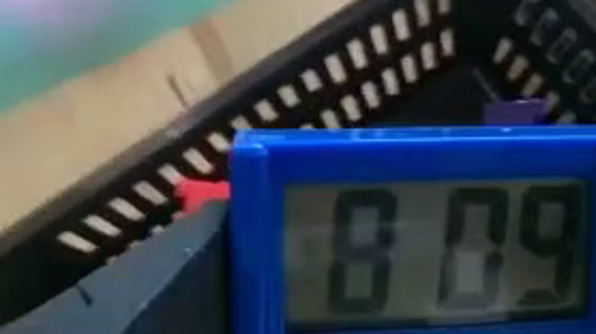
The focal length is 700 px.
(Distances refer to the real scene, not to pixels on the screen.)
> What's the straight distance from the spot at pixel <552, 159> over to the spot at pixel <209, 285>? A rough figure will do. Reply in plain English.
Taking depth into account, the spot at pixel <552, 159> and the spot at pixel <209, 285> are 48 mm apart.
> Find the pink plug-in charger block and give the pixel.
This photo doesn't show any pink plug-in charger block.
